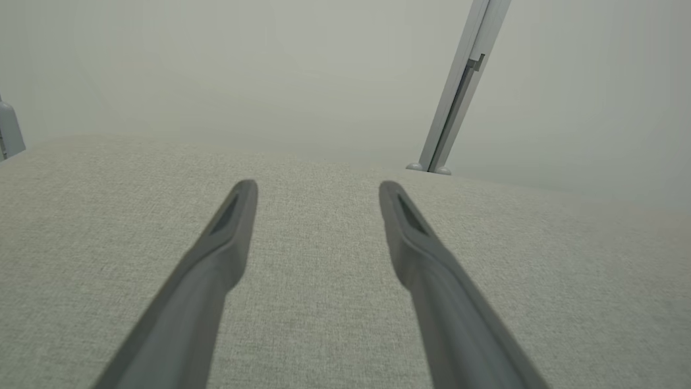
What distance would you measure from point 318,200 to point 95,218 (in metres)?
0.20

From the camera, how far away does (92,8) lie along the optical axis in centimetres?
58.5

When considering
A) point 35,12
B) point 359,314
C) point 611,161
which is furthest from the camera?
point 611,161

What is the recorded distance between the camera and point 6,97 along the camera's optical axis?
0.69 metres

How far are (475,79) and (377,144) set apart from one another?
24.6 cm

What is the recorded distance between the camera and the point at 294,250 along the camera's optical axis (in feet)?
0.90

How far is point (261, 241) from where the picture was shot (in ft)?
0.91

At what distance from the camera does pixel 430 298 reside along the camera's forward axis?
0.07m

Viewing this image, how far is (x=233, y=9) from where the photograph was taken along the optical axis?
1.944 feet

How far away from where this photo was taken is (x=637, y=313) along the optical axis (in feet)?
0.94

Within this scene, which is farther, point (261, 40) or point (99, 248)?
point (261, 40)

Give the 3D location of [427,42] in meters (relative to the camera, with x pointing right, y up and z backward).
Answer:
(0.164, 0.304, -0.632)

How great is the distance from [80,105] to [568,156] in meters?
1.15

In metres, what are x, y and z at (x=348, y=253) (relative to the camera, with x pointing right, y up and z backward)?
(0.002, -0.050, -0.284)

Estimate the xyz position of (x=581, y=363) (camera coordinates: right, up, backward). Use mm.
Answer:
(165, -118, -238)

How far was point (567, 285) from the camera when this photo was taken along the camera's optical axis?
30.1 centimetres

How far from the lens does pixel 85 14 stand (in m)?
0.59

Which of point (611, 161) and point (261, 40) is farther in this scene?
point (611, 161)

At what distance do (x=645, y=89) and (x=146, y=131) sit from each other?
111.0 cm

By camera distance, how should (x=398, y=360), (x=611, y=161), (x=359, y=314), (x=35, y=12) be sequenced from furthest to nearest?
(x=611, y=161), (x=35, y=12), (x=359, y=314), (x=398, y=360)

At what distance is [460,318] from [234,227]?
5.6 cm

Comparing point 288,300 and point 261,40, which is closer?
point 288,300

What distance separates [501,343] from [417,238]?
29mm
